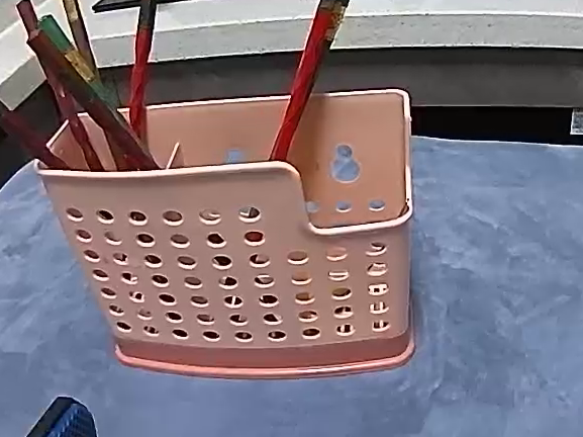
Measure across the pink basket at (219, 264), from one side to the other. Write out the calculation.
Actual span ≈ 15.8 cm
Edge pixels: (222, 100), (237, 376)
Span in the image = √((237 − 222)² + (376 − 100)²) = 276 px
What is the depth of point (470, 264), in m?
0.417
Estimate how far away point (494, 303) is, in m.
0.387
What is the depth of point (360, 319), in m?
0.334
